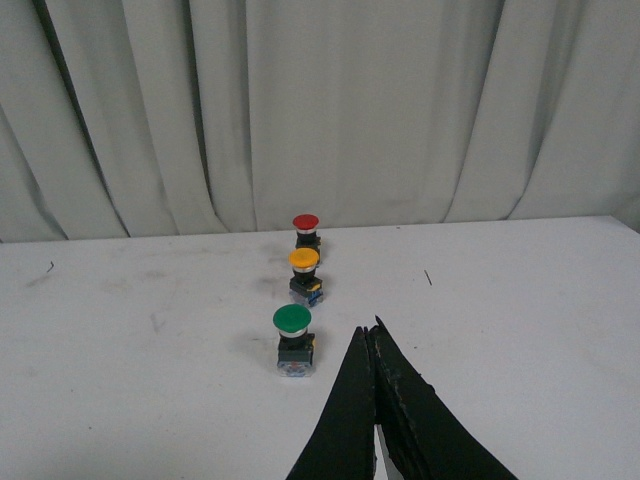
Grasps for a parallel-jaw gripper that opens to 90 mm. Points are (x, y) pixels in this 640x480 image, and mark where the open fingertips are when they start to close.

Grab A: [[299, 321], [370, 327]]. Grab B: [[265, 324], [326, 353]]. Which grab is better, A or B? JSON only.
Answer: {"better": "B", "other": "finger_hits_object"}

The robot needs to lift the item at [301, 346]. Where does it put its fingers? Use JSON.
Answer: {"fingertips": [[265, 341], [322, 335]]}

